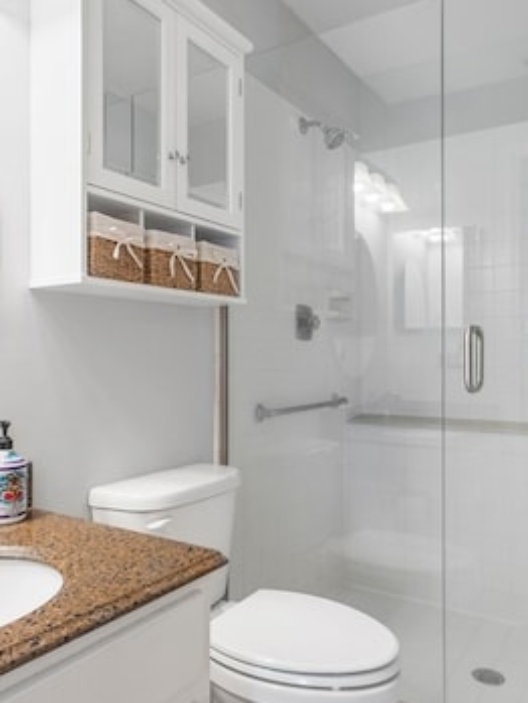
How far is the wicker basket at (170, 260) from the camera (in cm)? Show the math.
Endpoints: (170, 232), (170, 288)
Real size ≈ 13.8 cm
Size in the image = 288 − 232 = 56 px
Focal length ≈ 600 px
Depth = focal length × real size / size in the image = 600 × 13.8 / 56 = 147.9 cm
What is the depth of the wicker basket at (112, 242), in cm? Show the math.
Endpoints: (115, 217), (115, 280)
Real size ≈ 14.2 cm
Size in the image = 280 − 217 = 63 px
Depth = focal length × real size / size in the image = 600 × 14.2 / 63 = 135.2 cm
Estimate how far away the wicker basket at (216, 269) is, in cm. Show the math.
Endpoints: (218, 244), (218, 295)
Real size ≈ 14.0 cm
Size in the image = 295 − 244 = 51 px
Depth = focal length × real size / size in the image = 600 × 14.0 / 51 = 164.7 cm
